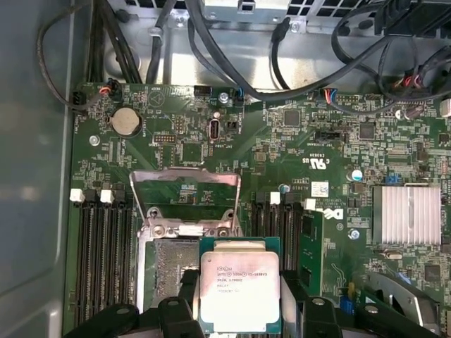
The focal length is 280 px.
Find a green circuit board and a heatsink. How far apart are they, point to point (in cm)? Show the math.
Green circuit board: at (299, 148), depth ≈ 21.0 cm
Heatsink: at (406, 211), depth ≈ 20.0 cm
Gap in the image plane ≈ 8.8 cm
Depth gap = 21.0 − 20.0 = 1.0 cm
Straight-line distance = √(gap in the image plane² + depth gap²) = √(8.8² + 1.0²) = 8.9 cm
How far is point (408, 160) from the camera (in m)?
0.212
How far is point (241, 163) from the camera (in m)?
0.208
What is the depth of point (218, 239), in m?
0.159
